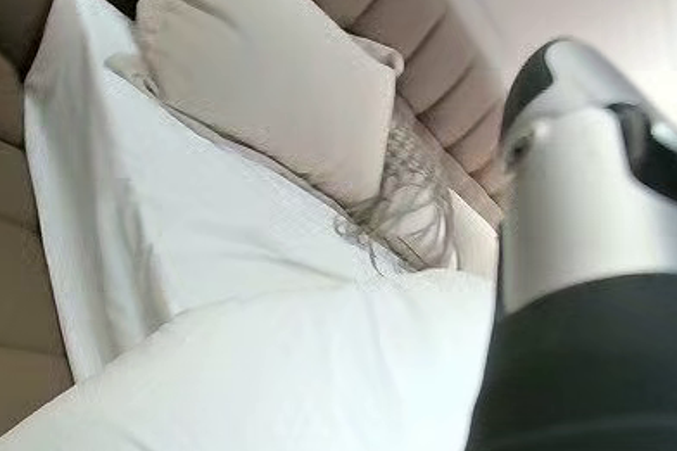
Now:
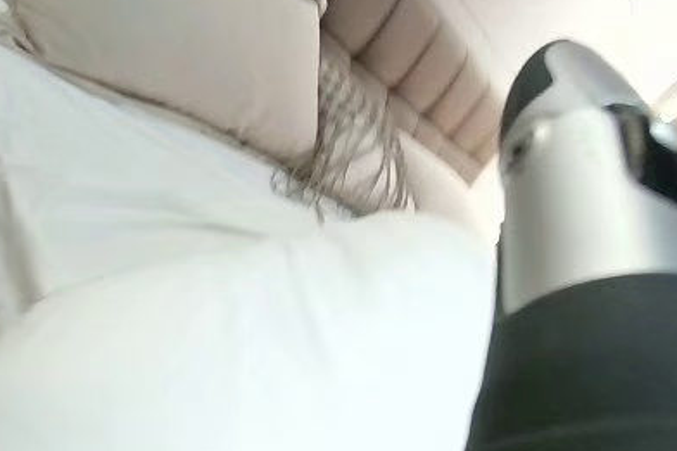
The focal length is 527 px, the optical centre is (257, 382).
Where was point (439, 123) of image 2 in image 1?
[485, 184]
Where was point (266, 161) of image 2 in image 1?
[331, 205]
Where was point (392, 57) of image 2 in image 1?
[452, 121]
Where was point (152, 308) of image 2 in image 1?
[265, 336]
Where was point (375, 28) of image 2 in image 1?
[441, 94]
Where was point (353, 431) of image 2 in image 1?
out of view
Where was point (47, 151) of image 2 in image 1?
[169, 185]
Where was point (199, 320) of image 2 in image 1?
[300, 350]
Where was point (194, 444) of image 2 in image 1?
[300, 448]
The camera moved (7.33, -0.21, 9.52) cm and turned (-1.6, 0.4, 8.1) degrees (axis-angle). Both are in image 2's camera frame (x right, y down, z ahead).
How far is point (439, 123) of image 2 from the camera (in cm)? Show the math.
In image 1: (485, 184)
Lens distortion: small
Without the rotation = (485, 184) rotated by (1.6, -0.4, -8.1) degrees = (452, 137)
Parallax in y = 137 − 123 = 14 px
Pixels from centre = 137 − 382 = -245 px
Depth = (focal length × move down − pixels from centre × move ahead) ÷ parallax = (527 × (-0.21) − (-245) × 9.52) ÷ 14 = (-110.67 − (-2332.4)) ÷ 14 = 2221.73 ÷ 14 = 158.7 cm
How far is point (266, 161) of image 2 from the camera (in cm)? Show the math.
In image 1: (331, 205)
Lens distortion: small
Without the rotation = (331, 205) rotated by (1.6, -0.4, -8.1) degrees = (301, 180)
Parallax in x = 301 − 266 = 35 px
Pixels from centre = 301 − 257 = 44 px
Depth = (focal length × move right − pixels from centre × move ahead) ÷ parallax = (527 × 7.33 − 44 × 9.52) ÷ 35 = (3862.91 − 418.88) ÷ 35 = 3444.03 ÷ 35 = 98.4 cm
